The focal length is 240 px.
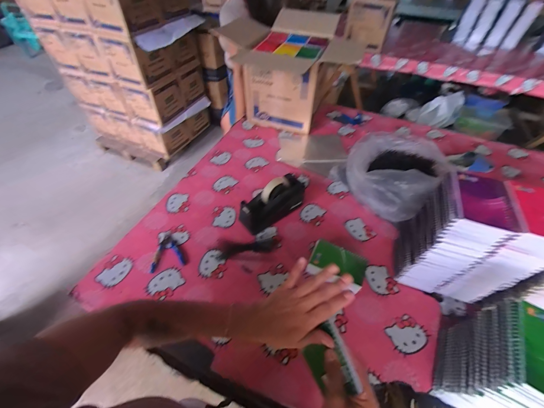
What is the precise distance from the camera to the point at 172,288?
61.8 cm

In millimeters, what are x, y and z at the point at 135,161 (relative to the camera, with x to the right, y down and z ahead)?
(-1326, -408, 2362)

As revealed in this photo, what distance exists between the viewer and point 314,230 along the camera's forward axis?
2.462 ft

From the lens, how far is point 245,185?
2.828 feet

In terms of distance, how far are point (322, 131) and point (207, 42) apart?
182.9 centimetres

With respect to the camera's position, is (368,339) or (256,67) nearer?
(368,339)

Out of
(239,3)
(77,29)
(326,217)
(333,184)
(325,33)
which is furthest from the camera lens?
(77,29)

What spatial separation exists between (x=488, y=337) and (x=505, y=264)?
0.163m

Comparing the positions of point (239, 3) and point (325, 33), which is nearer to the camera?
point (325, 33)

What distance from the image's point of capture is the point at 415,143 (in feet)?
2.880

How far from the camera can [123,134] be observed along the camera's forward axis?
2270 millimetres

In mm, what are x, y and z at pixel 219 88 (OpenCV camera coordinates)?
(-544, -1194, 2524)

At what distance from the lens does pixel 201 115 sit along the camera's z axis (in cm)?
248.9

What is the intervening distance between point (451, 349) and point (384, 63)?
204.8cm

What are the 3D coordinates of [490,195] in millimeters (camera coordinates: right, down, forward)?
(409, -16, 457)

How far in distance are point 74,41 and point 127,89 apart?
456 millimetres

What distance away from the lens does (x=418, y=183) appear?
66.0 cm

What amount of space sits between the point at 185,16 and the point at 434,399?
2.518 meters

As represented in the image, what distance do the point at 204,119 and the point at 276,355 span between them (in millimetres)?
2498

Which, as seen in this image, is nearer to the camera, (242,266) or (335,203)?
(242,266)

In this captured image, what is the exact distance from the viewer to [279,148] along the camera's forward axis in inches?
39.98

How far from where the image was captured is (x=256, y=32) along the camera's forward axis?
1.406 meters

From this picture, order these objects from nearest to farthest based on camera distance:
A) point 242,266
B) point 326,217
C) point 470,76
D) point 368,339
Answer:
point 368,339 → point 242,266 → point 326,217 → point 470,76
